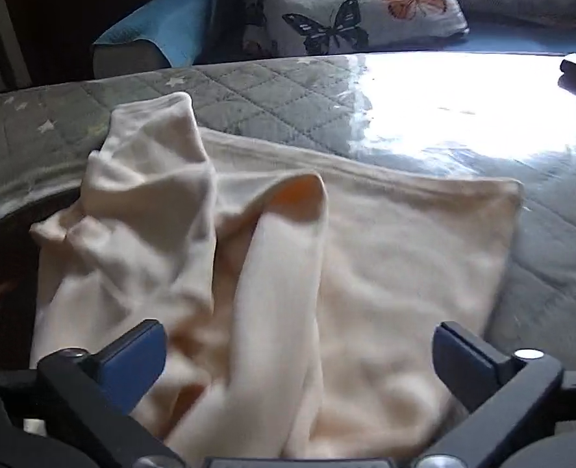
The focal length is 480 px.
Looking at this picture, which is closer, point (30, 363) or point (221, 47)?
point (30, 363)

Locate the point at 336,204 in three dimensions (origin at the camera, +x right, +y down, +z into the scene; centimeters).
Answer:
(3.0, -1.9, 30.1)

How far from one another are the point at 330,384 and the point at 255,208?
4.18 inches

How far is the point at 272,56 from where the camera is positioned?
4.589 feet

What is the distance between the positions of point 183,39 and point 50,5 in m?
1.393

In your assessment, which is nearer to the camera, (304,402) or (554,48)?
(304,402)

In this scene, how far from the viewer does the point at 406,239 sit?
0.885ft

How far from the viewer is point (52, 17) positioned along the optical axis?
2.168 metres

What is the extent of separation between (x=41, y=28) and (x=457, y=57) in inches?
97.02

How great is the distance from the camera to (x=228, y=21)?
1.612 meters

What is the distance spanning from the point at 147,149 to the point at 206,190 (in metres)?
0.110

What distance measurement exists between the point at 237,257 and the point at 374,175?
11.8cm

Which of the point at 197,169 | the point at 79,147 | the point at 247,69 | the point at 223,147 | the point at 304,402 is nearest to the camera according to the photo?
the point at 304,402

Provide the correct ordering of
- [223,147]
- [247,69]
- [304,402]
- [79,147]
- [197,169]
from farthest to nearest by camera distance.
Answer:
[247,69] → [79,147] → [223,147] → [197,169] → [304,402]

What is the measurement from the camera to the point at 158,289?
25.4 centimetres

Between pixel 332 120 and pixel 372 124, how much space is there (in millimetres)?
33

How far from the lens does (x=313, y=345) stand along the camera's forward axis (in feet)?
0.682

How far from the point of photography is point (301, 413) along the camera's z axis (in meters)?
0.186

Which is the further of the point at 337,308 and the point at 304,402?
the point at 337,308

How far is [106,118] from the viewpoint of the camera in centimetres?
45.5

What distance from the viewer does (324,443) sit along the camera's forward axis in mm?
183

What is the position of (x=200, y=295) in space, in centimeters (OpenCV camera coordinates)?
(-4.1, 2.9, 22.5)

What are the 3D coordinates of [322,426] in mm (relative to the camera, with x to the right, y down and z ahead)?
(14, 80, 190)
